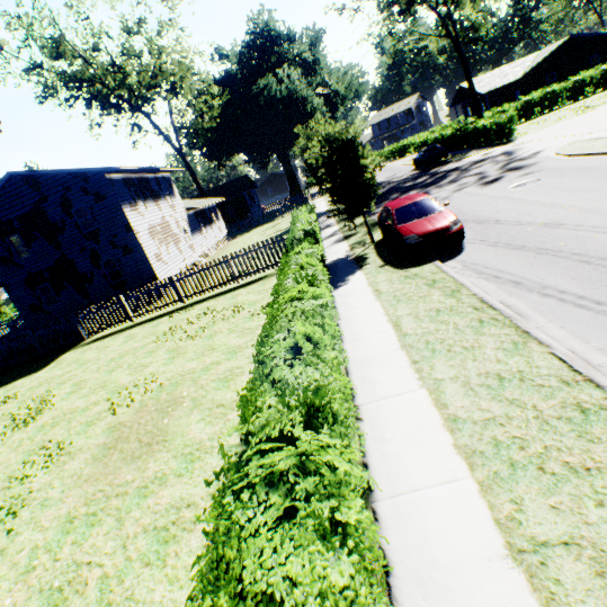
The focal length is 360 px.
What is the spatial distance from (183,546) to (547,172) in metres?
18.5

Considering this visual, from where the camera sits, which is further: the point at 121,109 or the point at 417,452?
the point at 121,109

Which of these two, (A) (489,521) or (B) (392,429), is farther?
(B) (392,429)

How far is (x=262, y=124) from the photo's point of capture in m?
50.4

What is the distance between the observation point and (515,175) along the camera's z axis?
17632 mm

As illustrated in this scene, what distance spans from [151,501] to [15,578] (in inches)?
84.8

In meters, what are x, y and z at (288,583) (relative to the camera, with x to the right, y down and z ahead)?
(-0.09, 1.56, 2.11)

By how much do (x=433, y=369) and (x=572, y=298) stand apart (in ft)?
10.0

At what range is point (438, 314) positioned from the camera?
7892 mm

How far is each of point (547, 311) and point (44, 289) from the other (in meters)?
30.4

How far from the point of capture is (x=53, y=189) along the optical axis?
67.4ft

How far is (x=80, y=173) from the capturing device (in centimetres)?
2022

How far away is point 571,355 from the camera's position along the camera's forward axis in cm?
547

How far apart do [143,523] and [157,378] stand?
5.51 meters

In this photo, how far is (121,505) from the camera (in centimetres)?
613

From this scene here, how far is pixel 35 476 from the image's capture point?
26.2 feet

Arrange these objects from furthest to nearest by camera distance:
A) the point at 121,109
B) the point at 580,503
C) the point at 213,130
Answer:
1. the point at 213,130
2. the point at 121,109
3. the point at 580,503

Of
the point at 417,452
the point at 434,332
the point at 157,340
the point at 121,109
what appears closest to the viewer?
the point at 417,452

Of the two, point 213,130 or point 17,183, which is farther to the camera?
point 213,130

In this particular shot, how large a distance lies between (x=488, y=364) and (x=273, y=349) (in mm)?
3404

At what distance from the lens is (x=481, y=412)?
16.7 feet

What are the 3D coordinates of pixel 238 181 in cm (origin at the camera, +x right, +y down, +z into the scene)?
(-923, -1704, 4893)

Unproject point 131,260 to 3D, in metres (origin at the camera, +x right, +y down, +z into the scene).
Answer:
(-10.93, -2.73, 22.05)
